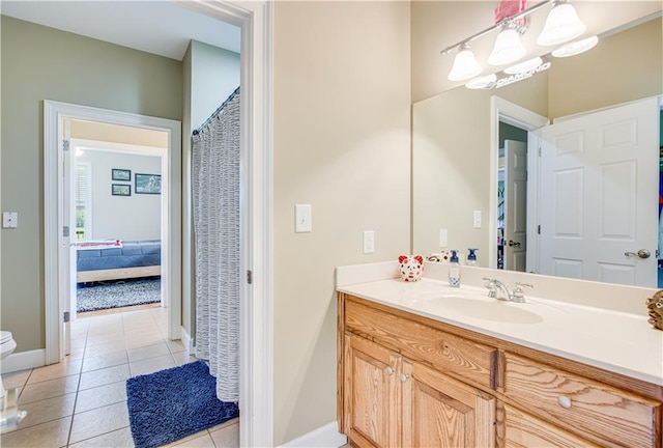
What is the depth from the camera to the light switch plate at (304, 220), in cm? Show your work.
Opposite edges: (303, 204), (303, 233)
Physical size parallel to the image plane ~ 13.9 cm
Apparent size = 233 - 204 = 29 px
Focal length ~ 310 px
Depth = focal length * physical size / apparent size = 310 * 13.9 / 29 = 148.6 cm
